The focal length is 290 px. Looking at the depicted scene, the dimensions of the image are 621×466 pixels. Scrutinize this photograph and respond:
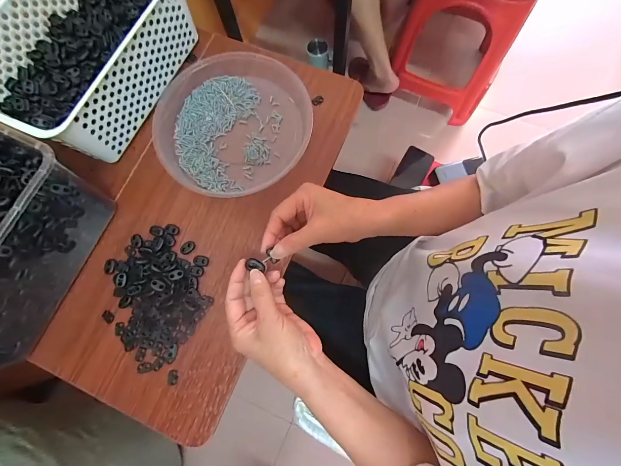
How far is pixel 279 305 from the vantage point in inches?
13.25

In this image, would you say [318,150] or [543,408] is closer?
[543,408]

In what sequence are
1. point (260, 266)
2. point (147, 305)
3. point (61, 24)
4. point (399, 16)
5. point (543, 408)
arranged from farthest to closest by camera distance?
point (399, 16), point (61, 24), point (147, 305), point (260, 266), point (543, 408)

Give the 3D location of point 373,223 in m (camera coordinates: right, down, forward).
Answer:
(0.069, -0.010, 0.321)

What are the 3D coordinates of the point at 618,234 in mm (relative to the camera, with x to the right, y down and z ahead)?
(181, 1, 172)

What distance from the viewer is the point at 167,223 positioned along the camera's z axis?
442 mm

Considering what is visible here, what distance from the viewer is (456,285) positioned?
266mm

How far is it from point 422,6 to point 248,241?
0.80m

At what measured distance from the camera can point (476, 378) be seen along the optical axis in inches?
8.34

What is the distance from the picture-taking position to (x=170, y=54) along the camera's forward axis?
0.47 meters

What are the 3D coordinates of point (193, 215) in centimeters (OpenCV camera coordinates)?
(-17.8, -2.6, 44.7)

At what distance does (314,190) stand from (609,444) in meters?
0.27

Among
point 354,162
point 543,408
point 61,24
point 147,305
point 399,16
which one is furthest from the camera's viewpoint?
point 399,16

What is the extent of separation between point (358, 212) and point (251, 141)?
241 mm

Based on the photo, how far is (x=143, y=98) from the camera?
455 millimetres

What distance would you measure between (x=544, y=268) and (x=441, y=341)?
10.5 centimetres

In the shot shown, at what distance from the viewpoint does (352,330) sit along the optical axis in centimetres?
44.8

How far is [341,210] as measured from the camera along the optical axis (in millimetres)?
305

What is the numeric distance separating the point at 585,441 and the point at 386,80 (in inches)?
40.41

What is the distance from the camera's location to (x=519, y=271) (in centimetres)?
20.8

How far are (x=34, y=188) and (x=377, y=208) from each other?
0.36 m

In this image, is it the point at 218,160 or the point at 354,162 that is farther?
the point at 354,162

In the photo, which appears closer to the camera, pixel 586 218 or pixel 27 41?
pixel 586 218
